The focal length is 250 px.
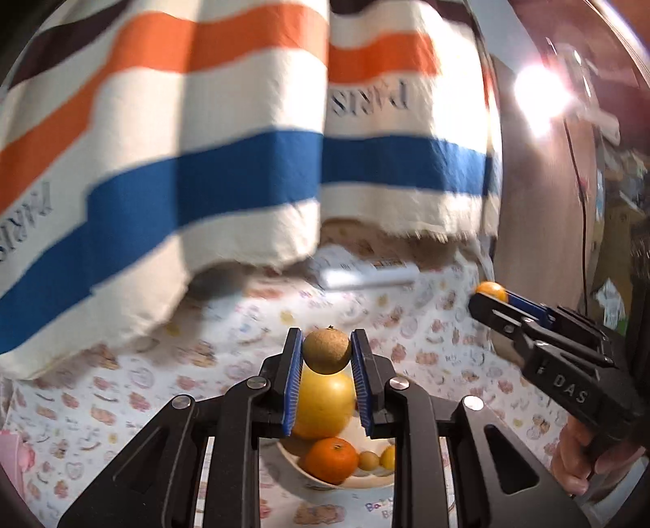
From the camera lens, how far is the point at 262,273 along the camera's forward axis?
1.152ft

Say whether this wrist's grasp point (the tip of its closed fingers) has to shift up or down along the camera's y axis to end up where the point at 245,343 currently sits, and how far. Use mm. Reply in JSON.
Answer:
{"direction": "down", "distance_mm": 49}

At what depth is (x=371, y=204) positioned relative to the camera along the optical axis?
30.6 centimetres

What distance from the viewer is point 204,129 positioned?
0.170 metres

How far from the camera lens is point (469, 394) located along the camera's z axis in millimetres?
303

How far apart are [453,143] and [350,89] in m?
0.154

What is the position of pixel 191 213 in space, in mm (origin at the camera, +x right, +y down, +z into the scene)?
(-114, -50, 189)

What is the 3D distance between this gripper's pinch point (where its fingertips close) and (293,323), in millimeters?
162

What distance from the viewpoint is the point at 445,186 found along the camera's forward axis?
0.805 feet

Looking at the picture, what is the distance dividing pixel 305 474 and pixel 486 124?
47.2cm

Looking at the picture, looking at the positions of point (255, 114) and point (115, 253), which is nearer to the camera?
point (115, 253)

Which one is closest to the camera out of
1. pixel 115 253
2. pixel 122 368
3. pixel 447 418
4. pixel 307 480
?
pixel 447 418

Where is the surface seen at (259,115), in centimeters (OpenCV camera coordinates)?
(-5.0, -12.1, 16.3)

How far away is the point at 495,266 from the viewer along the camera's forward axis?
1.313 ft

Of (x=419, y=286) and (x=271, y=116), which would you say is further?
(x=419, y=286)

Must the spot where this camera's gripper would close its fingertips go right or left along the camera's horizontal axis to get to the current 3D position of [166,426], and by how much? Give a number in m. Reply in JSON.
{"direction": "left", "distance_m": 0.046}

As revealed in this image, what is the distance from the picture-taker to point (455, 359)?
0.403 meters

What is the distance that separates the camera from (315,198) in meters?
0.212

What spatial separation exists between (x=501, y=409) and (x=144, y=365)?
485 mm

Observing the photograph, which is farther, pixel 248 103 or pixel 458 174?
pixel 458 174

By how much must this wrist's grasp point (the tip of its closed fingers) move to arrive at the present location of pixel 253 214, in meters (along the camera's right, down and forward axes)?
(-0.056, -0.080, 0.060)

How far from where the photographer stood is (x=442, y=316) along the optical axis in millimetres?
402

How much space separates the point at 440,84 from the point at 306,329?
335 millimetres

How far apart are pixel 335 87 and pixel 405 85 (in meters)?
0.098

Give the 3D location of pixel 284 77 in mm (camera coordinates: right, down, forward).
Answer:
(-31, -155, 154)

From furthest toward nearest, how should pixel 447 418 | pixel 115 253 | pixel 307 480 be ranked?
pixel 307 480 → pixel 115 253 → pixel 447 418

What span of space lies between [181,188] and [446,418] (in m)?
0.225
